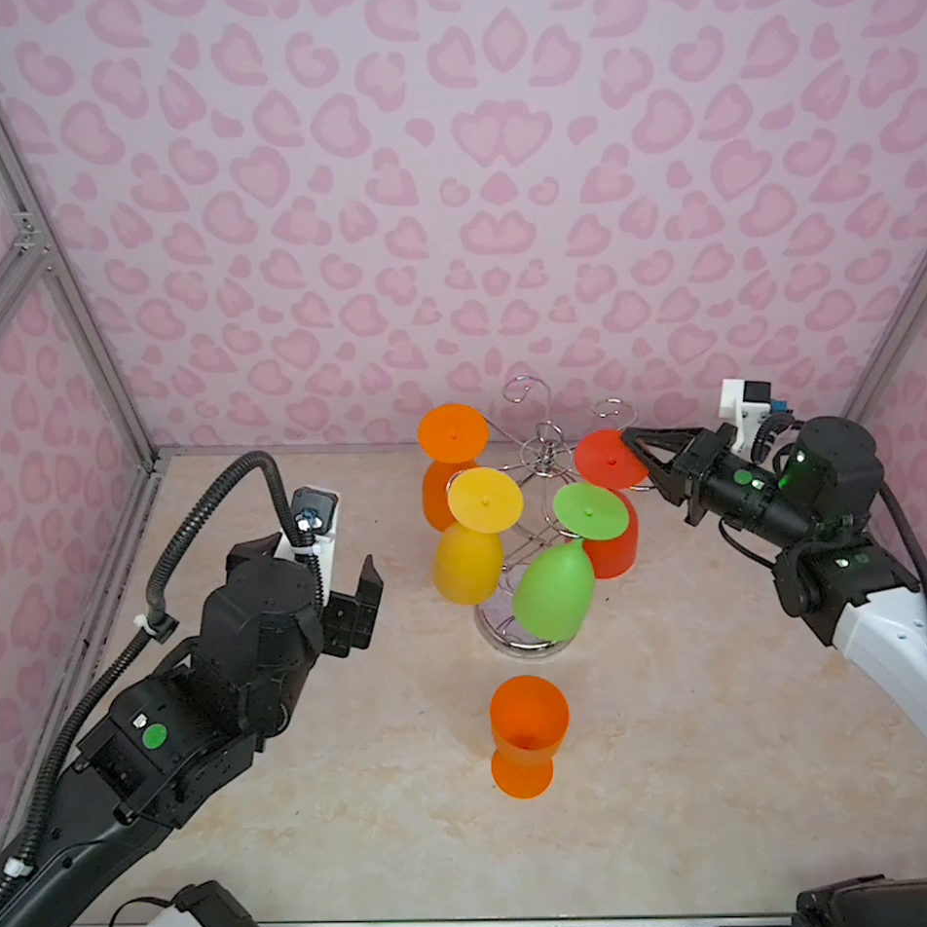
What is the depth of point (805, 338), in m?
1.112
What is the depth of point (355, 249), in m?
0.994
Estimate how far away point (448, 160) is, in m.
0.909
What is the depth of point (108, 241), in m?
0.978
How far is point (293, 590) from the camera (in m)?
0.474
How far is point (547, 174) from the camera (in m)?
0.928
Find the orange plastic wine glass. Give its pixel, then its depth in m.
(530, 723), 0.757 m
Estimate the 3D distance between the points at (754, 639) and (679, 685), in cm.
13.7
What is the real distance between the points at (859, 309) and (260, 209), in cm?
86.5
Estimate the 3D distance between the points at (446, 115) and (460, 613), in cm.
63.7
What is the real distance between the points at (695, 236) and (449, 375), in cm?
40.6
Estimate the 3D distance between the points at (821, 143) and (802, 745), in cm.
74.5
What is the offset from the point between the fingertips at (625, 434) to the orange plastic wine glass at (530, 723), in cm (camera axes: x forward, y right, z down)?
2.2, -9.4, 29.7
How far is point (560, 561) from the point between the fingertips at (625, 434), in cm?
14.4
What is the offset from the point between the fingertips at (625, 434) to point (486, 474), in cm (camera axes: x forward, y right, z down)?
-0.6, -14.1, 4.1
